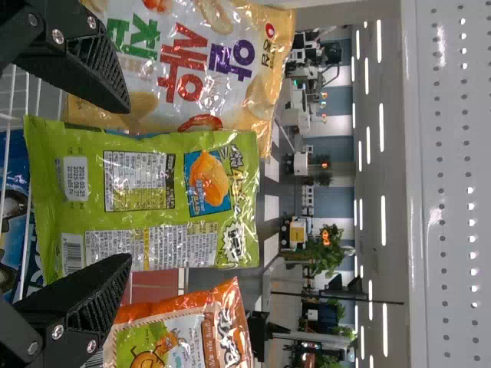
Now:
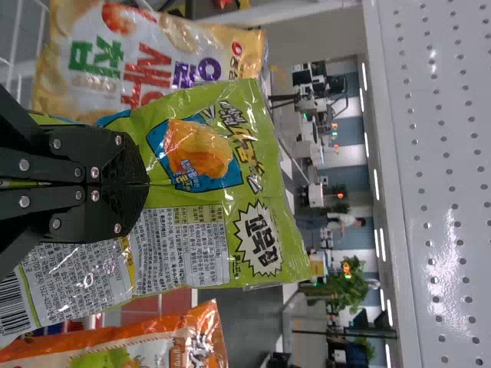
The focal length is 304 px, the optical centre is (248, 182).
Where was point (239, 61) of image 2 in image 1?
[272, 44]
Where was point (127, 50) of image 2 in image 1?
[164, 30]
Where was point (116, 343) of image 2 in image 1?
[154, 318]
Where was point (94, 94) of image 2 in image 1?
[132, 76]
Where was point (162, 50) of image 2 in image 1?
[198, 31]
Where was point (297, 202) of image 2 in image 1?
[282, 169]
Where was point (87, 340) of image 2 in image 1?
[128, 314]
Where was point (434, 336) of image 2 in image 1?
[440, 318]
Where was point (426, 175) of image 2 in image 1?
[448, 176]
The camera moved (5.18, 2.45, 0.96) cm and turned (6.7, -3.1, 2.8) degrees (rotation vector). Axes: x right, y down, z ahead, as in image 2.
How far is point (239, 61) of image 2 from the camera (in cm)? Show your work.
In image 1: (272, 44)
Lens distortion: small
With the camera's turn undone = (272, 44) rotated by (-6.7, 3.1, -2.8) degrees = (282, 83)
Parallax in x = 282 - 239 = 43 px
Pixels from centre = 282 - 248 = 34 px
Depth = (focal length * move right - pixels from centre * move ahead) / parallax = (304 * 5.18 - 34 * 0.96) / 43 = (1574.72 - 32.64) / 43 = 1542.08 / 43 = 35.9 cm
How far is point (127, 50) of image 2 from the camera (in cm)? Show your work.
In image 1: (164, 30)
Lens distortion: small
With the camera's turn undone = (164, 30) rotated by (-6.7, 3.1, -2.8) degrees = (179, 77)
Parallax in x = 179 - 127 = 52 px
Pixels from centre = 179 - 248 = -69 px
Depth = (focal length * move right - pixels from centre * move ahead) / parallax = (304 * 5.18 - (-69) * 0.96) / 52 = (1574.72 - (-66.24)) / 52 = 1640.96 / 52 = 31.6 cm
